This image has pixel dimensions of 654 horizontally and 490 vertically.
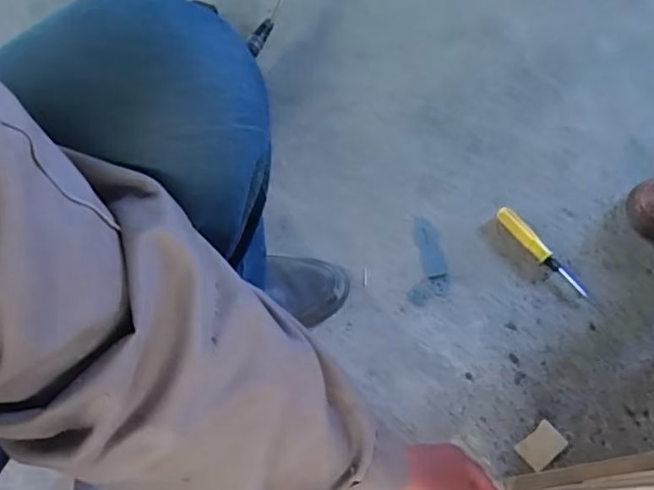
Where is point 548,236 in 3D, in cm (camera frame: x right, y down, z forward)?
(31.3, -1.3, 79.7)

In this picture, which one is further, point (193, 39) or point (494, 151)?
point (494, 151)

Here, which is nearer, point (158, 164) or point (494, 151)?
point (158, 164)

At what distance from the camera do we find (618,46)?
38.01 inches

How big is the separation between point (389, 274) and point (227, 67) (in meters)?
0.508

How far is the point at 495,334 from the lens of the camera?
2.398 feet

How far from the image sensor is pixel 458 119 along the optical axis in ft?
2.917

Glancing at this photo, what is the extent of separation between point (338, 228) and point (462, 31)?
440 mm

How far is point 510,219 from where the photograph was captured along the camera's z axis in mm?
785

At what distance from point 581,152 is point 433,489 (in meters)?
0.619

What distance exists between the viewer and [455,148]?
2.828 ft

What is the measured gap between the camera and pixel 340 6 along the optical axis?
1.010m

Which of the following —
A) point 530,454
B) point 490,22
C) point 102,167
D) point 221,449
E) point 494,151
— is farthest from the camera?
point 490,22

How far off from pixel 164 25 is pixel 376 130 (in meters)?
0.617

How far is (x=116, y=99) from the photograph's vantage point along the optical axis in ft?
0.911

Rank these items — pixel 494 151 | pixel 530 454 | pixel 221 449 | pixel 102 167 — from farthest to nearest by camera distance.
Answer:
pixel 494 151
pixel 530 454
pixel 221 449
pixel 102 167

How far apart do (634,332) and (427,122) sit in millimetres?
418

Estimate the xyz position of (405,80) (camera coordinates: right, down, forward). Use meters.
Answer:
(0.127, -0.267, 0.919)

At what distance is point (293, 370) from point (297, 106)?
65.5cm

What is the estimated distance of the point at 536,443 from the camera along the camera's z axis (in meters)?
0.668

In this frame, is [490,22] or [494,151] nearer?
[494,151]

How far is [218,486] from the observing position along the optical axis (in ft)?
1.116

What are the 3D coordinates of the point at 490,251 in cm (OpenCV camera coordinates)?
(22.8, 0.9, 78.9)
